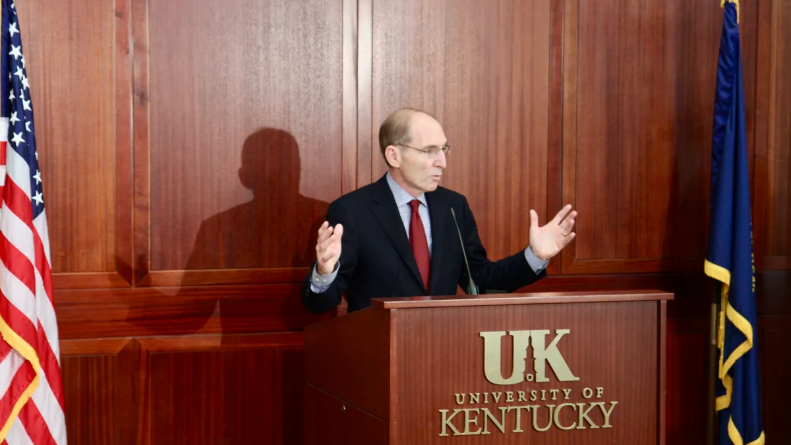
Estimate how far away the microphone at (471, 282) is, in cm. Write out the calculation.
Edges: (450, 209), (475, 295)
Actual size across the view ≈ 32.6 cm
Size in pixels = √((475 - 450)² + (295 - 209)²) = 90 px
Focal length ≈ 870 px
Distance = focal length × actual size / size in pixels = 870 × 32.6 / 90 = 315.1 cm
